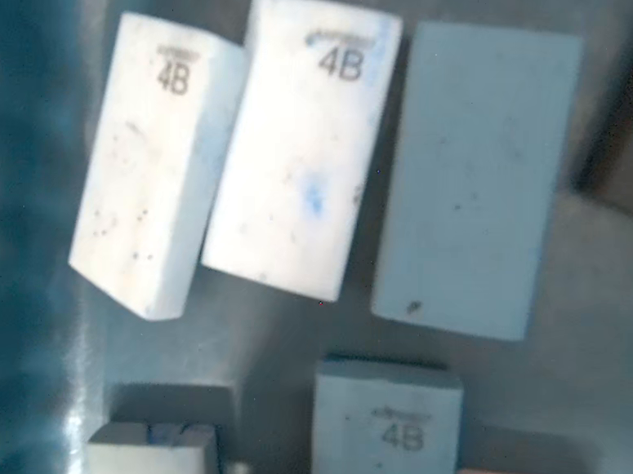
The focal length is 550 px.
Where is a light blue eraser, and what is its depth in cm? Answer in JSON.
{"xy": [489, 81], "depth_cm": 8.3}
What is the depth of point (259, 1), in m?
0.088
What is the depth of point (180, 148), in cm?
8.9
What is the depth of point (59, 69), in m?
0.100
